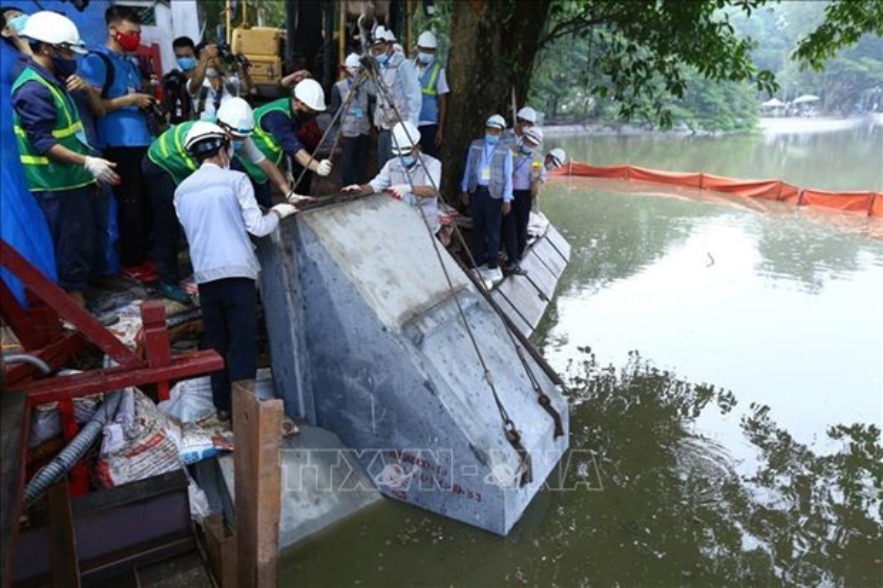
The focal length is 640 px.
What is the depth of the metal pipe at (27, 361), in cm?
227.9
